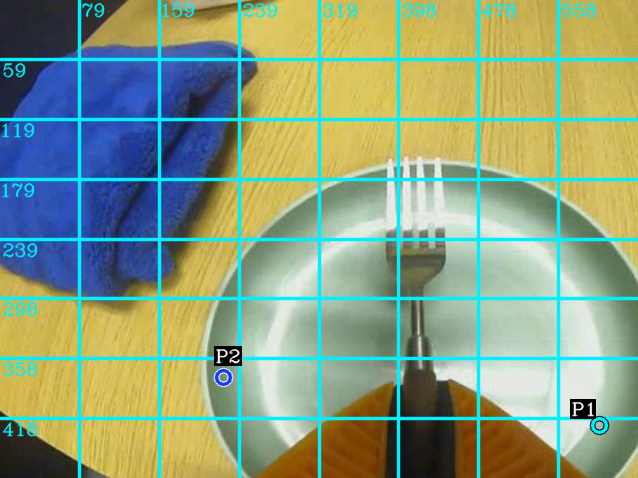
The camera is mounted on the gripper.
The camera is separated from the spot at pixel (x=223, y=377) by 0.185 m.
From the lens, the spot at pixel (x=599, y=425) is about 0.151 m away.
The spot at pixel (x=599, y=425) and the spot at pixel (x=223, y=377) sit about 0.169 m from each other.
